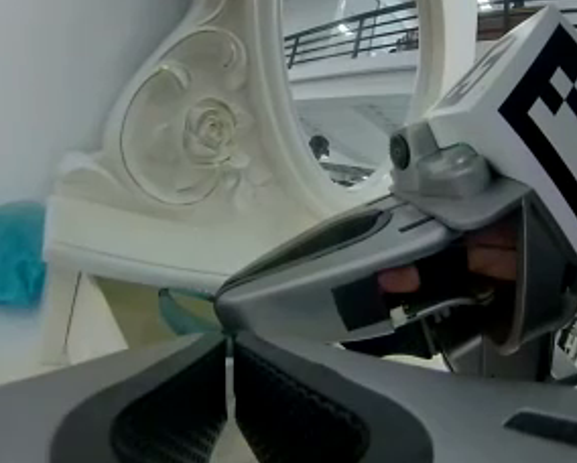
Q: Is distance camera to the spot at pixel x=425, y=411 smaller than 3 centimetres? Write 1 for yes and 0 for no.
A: 0
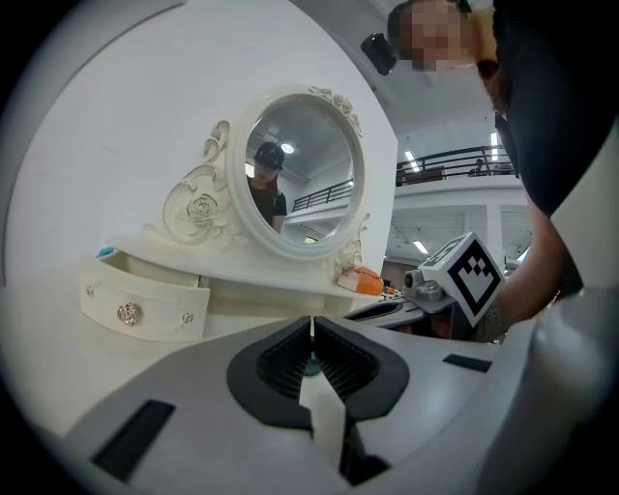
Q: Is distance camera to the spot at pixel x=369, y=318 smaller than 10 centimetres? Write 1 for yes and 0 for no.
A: 0
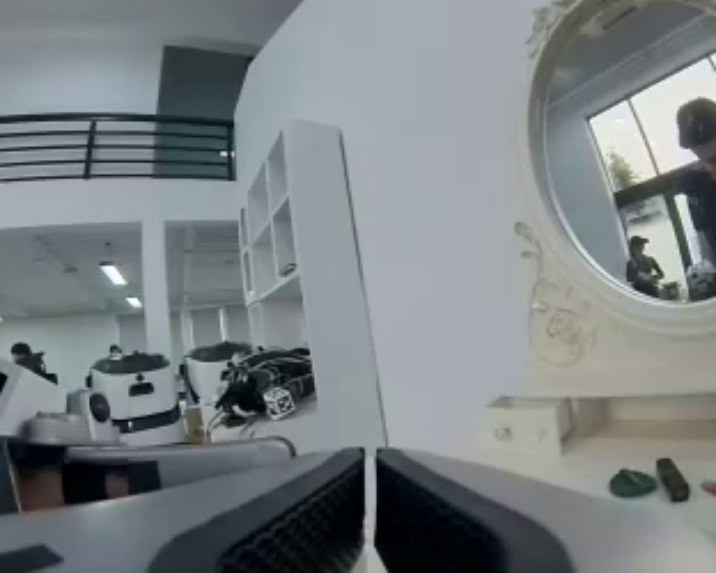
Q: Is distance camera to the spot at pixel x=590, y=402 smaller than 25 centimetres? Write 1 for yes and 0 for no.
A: 0
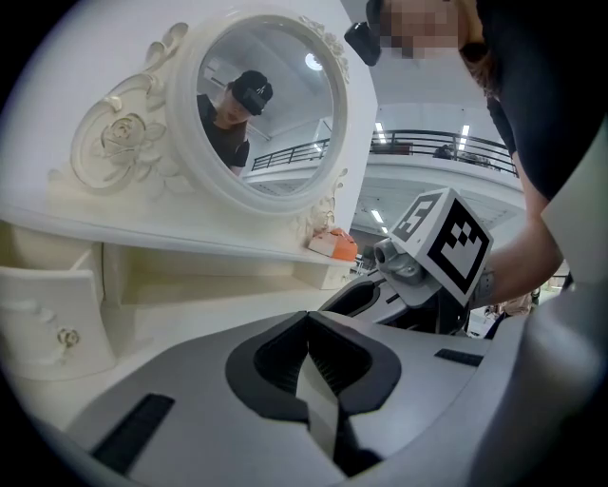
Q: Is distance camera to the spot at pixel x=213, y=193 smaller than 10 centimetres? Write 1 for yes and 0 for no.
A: 0
